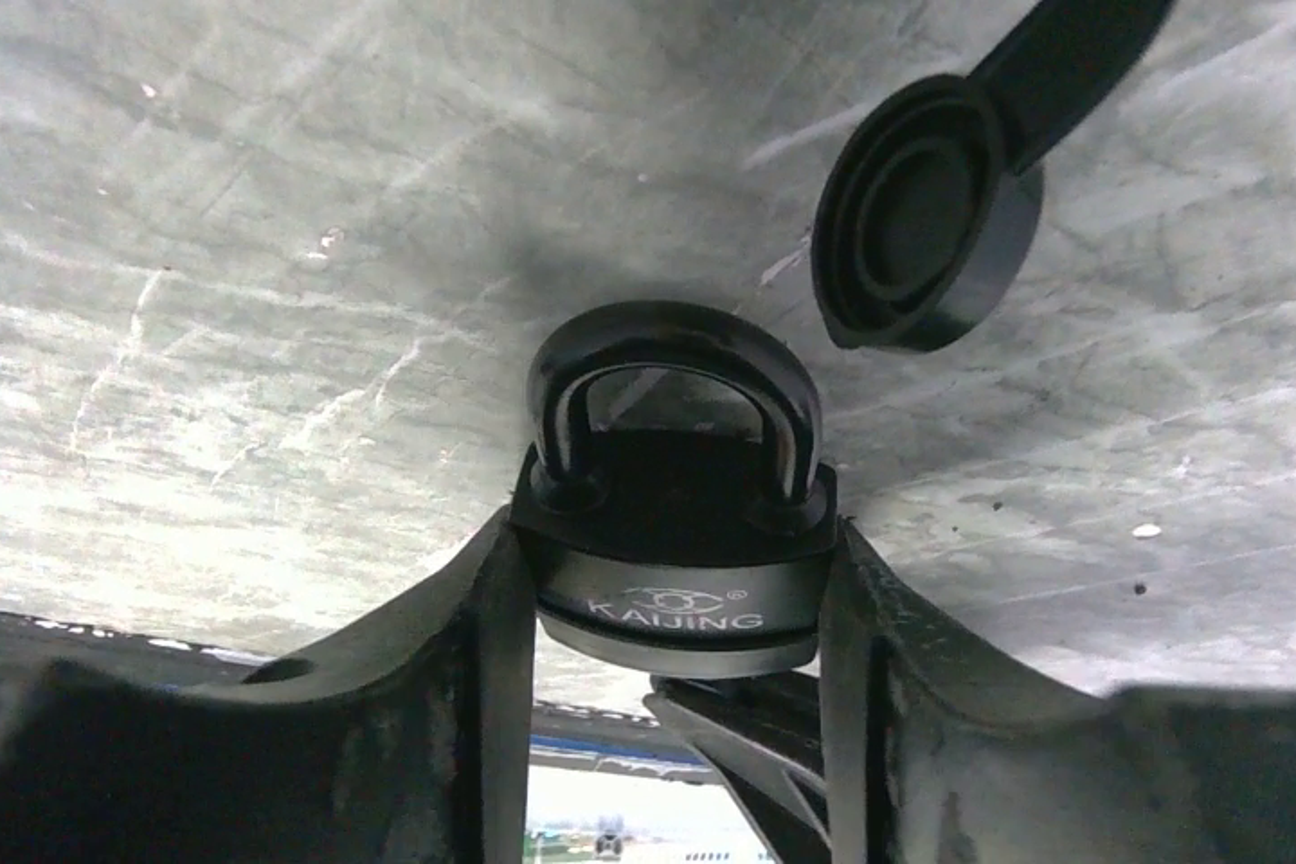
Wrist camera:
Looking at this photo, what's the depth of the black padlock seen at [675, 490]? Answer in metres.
0.127 metres
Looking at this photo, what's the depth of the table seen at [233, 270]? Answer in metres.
0.102 metres
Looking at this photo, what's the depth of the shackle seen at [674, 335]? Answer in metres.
0.103 metres
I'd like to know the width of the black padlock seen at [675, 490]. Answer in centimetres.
5.2 centimetres
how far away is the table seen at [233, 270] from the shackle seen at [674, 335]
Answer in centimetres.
5.9 centimetres
